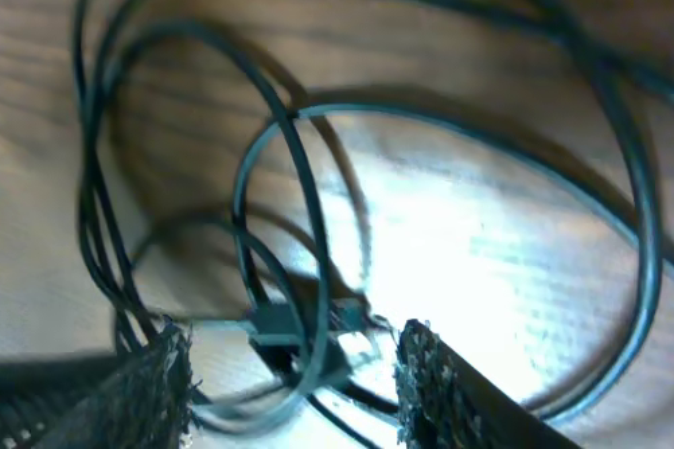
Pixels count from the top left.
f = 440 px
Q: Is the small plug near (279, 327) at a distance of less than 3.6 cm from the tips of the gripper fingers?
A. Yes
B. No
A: B
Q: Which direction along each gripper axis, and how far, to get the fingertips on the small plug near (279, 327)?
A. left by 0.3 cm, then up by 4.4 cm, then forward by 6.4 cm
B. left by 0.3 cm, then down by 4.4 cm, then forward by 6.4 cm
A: B
